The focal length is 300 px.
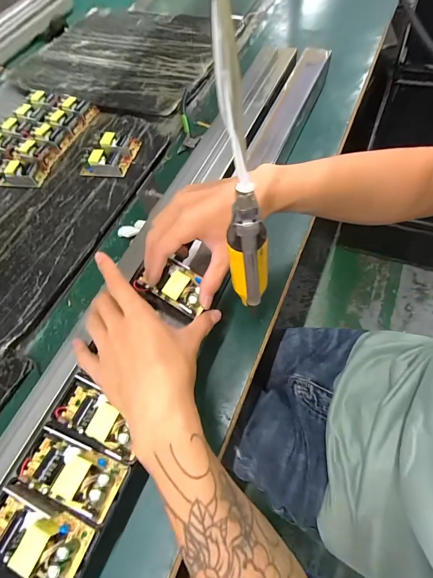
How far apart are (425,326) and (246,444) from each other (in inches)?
37.51

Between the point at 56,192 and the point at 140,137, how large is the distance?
18.4 centimetres

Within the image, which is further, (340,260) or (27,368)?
(340,260)

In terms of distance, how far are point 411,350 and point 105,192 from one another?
53.3cm

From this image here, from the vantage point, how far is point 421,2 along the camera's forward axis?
1.920 ft

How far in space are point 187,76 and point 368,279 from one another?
0.959 metres

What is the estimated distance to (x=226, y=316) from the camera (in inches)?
15.88

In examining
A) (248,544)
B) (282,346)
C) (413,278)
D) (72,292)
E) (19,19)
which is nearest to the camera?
(248,544)

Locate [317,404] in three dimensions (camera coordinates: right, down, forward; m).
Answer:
(0.148, 0.170, 0.447)

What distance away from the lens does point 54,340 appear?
415 millimetres

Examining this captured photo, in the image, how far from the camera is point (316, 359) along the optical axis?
1.609ft

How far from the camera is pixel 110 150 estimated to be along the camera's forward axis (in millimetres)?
531

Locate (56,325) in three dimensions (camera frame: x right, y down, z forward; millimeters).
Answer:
(-223, 51, 423)

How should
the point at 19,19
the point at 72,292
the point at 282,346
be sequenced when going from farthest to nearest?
the point at 19,19
the point at 282,346
the point at 72,292

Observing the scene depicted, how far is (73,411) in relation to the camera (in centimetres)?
29.5

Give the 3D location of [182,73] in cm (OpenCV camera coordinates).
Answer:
(-7.1, -45.5, 64.2)

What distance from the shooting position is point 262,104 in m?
0.528

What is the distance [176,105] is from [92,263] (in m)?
0.357

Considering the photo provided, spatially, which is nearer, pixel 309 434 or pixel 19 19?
pixel 309 434

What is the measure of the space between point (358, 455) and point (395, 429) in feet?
0.199

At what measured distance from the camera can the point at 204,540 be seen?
0.692ft

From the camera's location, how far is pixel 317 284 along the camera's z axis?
4.051ft

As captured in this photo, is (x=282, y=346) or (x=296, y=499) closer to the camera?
(x=296, y=499)
